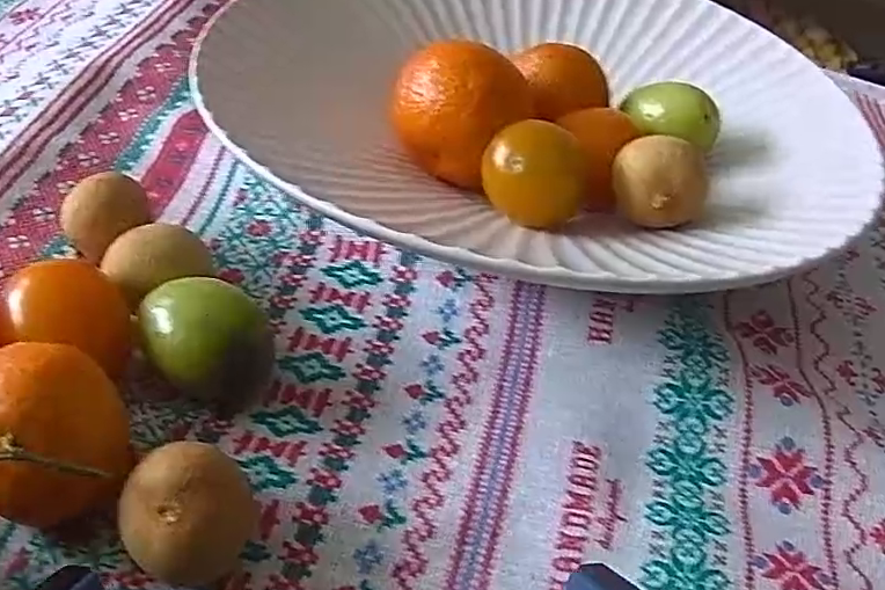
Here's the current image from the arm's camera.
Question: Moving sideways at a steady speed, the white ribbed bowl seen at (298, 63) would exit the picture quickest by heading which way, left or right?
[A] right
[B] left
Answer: B

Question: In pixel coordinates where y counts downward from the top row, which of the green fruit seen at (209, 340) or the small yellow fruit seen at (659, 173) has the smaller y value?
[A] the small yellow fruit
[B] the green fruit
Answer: A

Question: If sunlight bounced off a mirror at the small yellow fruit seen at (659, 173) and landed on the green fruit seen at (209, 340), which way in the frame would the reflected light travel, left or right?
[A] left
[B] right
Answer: A

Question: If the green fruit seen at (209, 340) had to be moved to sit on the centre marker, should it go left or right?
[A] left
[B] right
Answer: B

